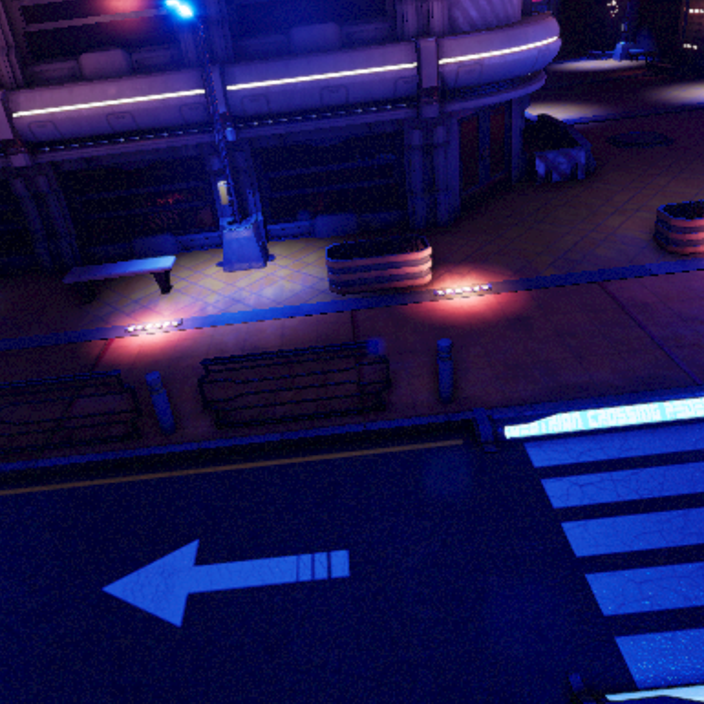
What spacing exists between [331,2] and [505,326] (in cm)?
850

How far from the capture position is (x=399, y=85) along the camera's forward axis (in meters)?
12.6

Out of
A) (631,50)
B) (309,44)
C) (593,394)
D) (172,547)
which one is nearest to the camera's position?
(172,547)

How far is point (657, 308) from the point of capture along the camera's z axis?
10905mm

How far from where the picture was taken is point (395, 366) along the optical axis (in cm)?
1018

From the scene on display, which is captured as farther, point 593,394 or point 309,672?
point 593,394

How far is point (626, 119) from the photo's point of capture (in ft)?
74.9

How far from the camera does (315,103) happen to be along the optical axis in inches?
506

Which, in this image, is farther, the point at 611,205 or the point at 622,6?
the point at 622,6

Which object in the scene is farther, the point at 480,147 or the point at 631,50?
the point at 631,50

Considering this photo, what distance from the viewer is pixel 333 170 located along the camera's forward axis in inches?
585

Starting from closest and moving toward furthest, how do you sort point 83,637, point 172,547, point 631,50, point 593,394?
1. point 83,637
2. point 172,547
3. point 593,394
4. point 631,50

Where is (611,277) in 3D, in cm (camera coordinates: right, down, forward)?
(529, -160, 1202)

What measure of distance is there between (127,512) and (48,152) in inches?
375

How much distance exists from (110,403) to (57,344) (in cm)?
290

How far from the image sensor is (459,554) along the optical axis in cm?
726

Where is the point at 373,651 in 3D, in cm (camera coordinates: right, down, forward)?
(21, 297, 642)

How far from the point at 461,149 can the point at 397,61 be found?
3.53 m

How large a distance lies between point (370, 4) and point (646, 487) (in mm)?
11455

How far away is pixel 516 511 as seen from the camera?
770 centimetres

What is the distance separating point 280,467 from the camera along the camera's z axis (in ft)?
28.6

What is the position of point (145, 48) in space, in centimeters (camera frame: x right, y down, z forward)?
(-491, -721, 1286)

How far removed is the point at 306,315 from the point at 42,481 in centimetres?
546
